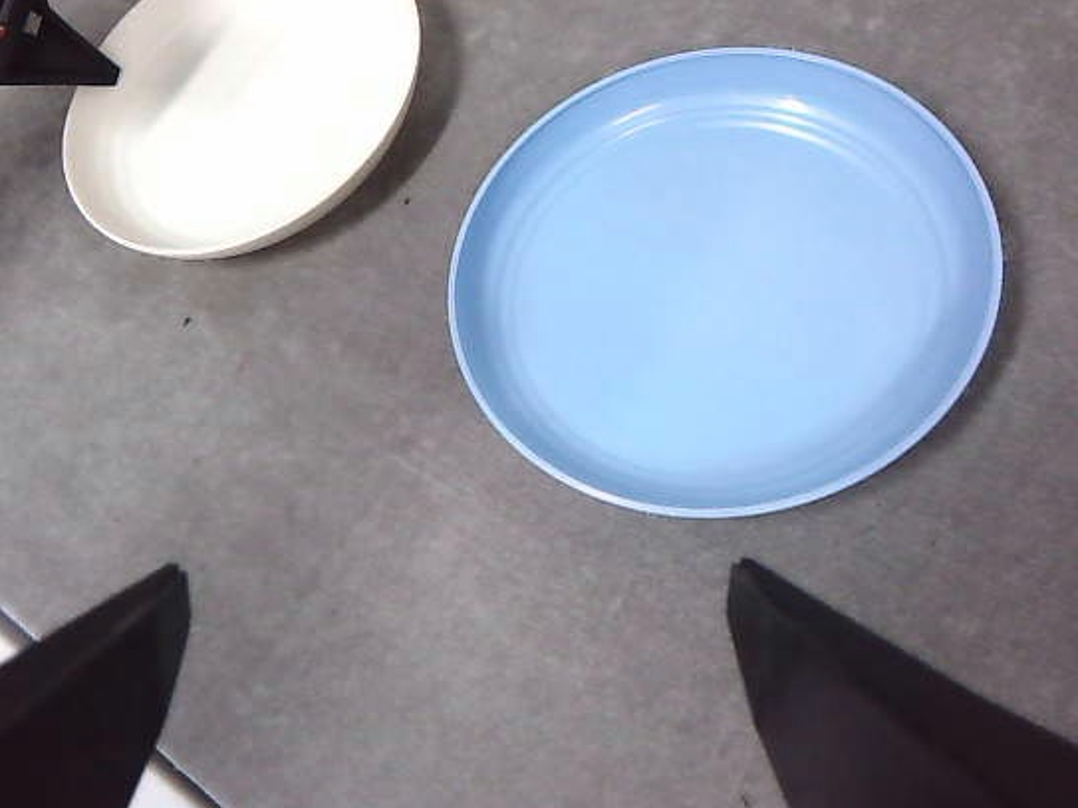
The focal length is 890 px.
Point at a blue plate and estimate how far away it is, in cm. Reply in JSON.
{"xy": [727, 270], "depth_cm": 35.7}
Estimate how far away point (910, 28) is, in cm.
38.1
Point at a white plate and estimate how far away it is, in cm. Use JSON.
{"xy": [269, 60], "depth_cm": 47.8}
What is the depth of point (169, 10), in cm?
49.5
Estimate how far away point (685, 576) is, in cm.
32.2
